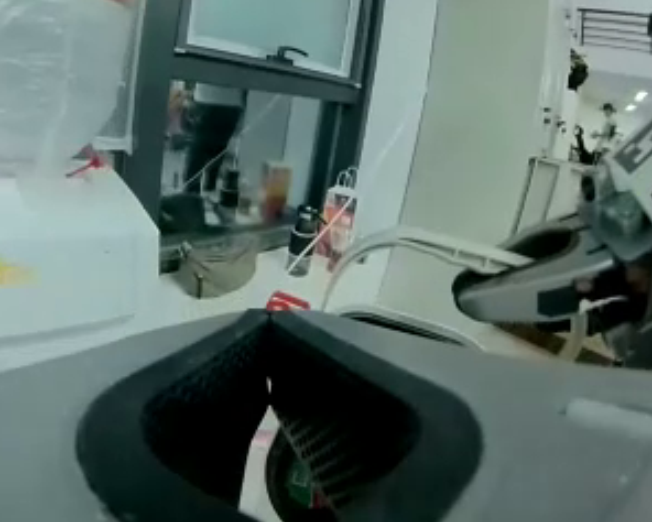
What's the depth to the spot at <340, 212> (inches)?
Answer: Around 50.7 inches.
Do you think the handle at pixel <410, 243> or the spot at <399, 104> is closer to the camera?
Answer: The handle at pixel <410, 243>.
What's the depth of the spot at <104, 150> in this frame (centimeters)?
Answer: That's 76.1 centimeters.
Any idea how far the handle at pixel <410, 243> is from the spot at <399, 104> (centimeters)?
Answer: It's about 119.4 centimeters.
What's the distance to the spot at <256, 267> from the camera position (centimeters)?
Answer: Around 119.9 centimeters.
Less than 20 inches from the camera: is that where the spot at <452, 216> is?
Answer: No
